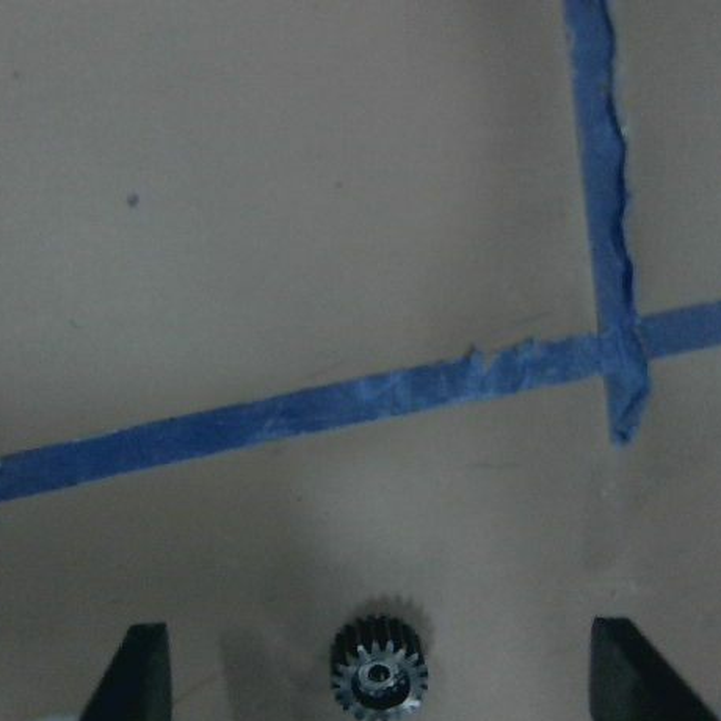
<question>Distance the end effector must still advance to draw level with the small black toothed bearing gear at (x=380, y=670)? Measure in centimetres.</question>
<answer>0.7 centimetres</answer>
